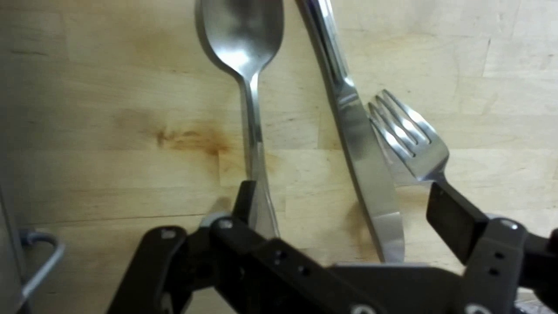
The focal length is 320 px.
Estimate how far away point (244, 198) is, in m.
0.135
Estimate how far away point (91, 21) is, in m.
0.162
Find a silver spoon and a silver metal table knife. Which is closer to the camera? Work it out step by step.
Silver spoon: pixel (241, 27), depth ≈ 16.8 cm
Silver metal table knife: pixel (372, 180), depth ≈ 21.1 cm
Compare the depths: 16.8 < 21.1
Closer to the camera: silver spoon
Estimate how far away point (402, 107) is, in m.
0.195
